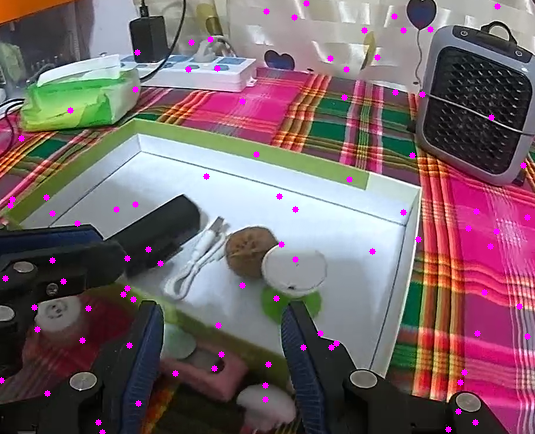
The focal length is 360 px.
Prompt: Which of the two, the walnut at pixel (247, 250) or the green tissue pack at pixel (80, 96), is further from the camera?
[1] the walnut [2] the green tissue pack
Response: [2]

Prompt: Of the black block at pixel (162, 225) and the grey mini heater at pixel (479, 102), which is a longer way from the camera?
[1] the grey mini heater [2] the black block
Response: [1]

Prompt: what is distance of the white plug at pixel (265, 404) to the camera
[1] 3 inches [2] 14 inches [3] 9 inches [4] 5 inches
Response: [4]

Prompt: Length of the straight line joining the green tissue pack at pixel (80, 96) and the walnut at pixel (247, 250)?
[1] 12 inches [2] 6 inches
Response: [1]

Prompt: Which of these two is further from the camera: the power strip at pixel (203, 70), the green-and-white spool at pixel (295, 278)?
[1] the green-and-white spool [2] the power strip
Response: [2]

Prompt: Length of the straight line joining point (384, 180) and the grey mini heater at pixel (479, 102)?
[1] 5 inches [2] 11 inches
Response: [1]

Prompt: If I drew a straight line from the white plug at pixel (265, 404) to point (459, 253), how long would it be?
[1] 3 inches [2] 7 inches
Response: [2]

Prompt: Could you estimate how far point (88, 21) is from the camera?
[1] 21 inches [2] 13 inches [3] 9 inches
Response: [1]

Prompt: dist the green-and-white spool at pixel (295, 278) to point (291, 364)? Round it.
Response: 3 inches

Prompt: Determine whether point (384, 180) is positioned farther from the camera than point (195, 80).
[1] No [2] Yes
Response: [1]

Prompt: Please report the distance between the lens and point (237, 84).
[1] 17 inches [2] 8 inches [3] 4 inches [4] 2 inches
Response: [1]

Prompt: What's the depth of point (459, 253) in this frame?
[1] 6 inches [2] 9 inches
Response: [2]

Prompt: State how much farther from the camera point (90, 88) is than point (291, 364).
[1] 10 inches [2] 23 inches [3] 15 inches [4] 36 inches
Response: [1]

